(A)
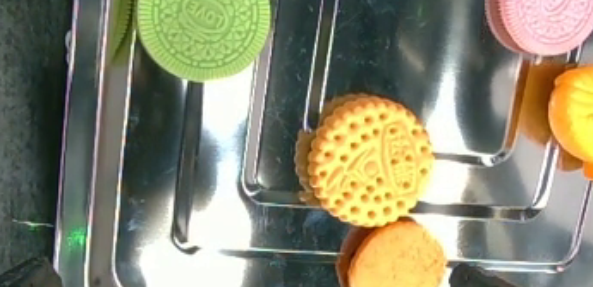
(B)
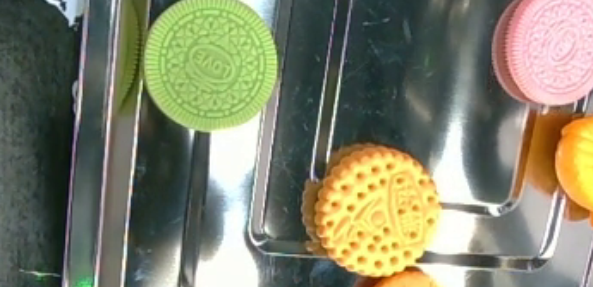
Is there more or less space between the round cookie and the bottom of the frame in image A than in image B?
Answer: more
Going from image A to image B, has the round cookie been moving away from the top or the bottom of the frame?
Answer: the top
